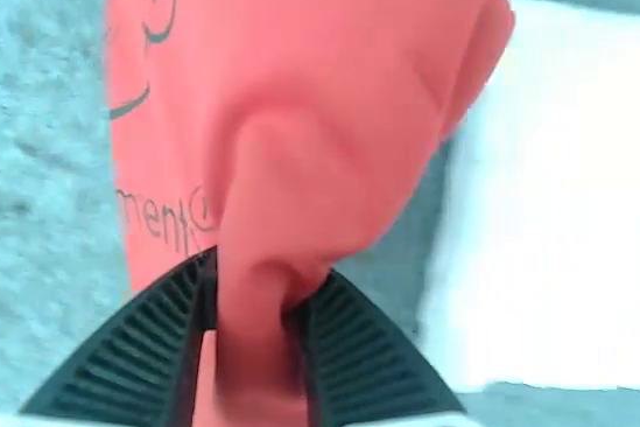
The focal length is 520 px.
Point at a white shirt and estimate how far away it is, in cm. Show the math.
Location: (561, 190)
Edges: (535, 0), (535, 385)
Span in the image = 385 − 0 = 385 px
True span ≈ 18.0 cm
Depth = focal length × true span ÷ span in the image = 520 × 18.0 ÷ 385 = 24.3 cm
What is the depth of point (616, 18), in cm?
22.5
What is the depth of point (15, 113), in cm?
23.7
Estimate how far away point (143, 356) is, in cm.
9.3
